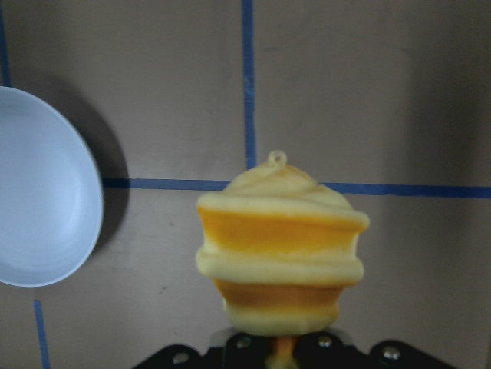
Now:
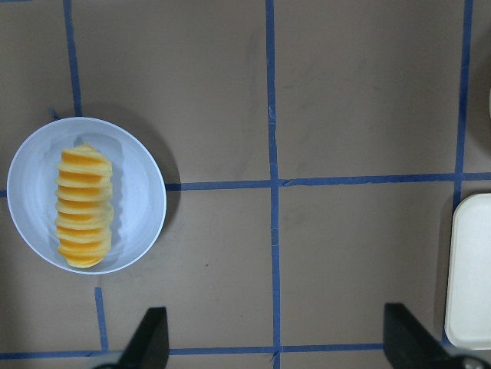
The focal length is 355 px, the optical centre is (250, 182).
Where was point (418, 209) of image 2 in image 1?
[463, 235]
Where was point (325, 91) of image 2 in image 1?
[328, 54]
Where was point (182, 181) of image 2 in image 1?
[131, 176]
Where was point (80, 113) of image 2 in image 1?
[9, 82]
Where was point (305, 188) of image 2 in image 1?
hidden
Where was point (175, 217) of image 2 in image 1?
[123, 223]
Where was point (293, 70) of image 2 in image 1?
[280, 23]
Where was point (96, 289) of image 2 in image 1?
[35, 302]
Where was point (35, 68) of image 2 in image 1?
out of view
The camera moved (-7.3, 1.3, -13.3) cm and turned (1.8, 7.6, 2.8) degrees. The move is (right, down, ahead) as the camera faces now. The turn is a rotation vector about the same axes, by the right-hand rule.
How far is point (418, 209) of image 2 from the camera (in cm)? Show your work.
Same point in image 1: (463, 235)
Lens distortion: small
Corrected for the turn = (463, 235) rotated by (-1.8, -7.6, -2.8) degrees = (407, 234)
Parallax in y = 234 − 209 = 25 px
Pixels from centre = 234 − 182 = 52 px
Depth = (focal length × move down − pixels from centre × move ahead) ÷ parallax = (355 × 1.3 − 52 × (-13.3)) ÷ 25 = (461.5 − (-691.6)) ÷ 25 = 1153.1 ÷ 25 = 46.1 cm
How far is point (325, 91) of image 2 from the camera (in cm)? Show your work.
Same point in image 1: (328, 54)
Lens distortion: small
Corrected for the turn = (328, 54) rotated by (-1.8, -7.6, -2.8) degrees = (273, 66)
Parallax in x = 273 − 325 = -52 px
Pixels from centre = 273 − 250 = 23 px
Depth = (focal length × move right − pixels from centre × move ahead) ÷ parallax = (355 × (-7.3) − 23 × (-13.3)) ÷ (-52) = (-2591.5 − (-305.9)) ÷ (-52) = -2285.6 ÷ (-52) = 44.0 cm
